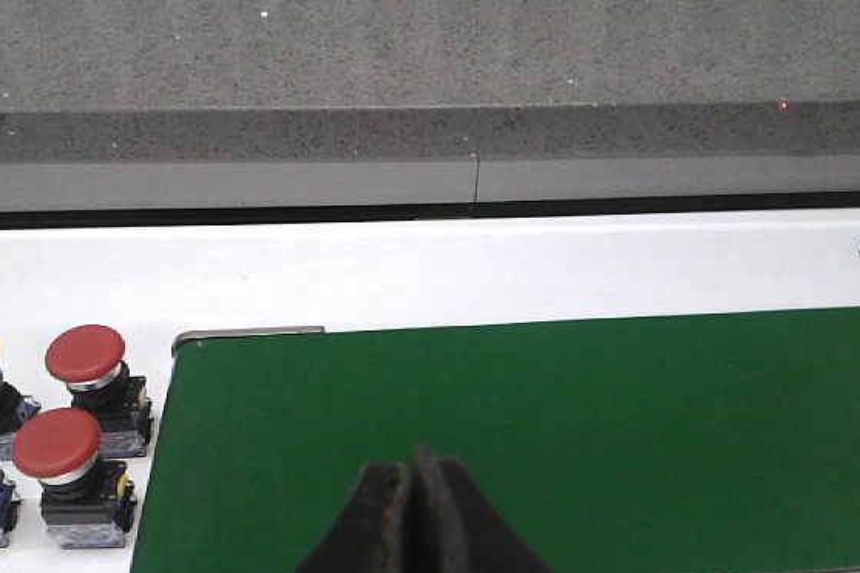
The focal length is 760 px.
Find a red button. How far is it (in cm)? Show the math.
Position in the image: (85, 354)
Endpoints: (47, 353), (122, 353)
Size in the image = 122 - 47 = 75 px
Physical size ≈ 3.7 cm
Distance from the camera = focal length × physical size / size in the image = 760 × 3.7 / 75 = 37.5 cm
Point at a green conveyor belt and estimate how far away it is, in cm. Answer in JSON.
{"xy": [706, 447], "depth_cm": 34.7}
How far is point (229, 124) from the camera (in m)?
0.52
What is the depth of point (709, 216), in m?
0.58
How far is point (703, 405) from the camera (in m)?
0.36
